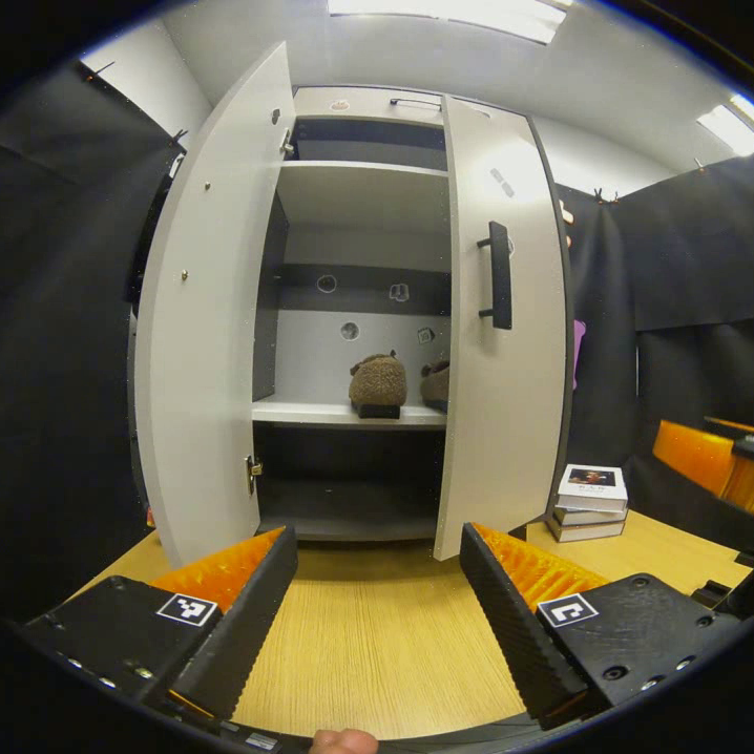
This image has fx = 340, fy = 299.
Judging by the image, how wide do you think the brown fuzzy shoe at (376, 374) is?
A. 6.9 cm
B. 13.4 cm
A.
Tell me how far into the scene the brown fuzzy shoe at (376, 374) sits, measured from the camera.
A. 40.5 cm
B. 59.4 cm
A.
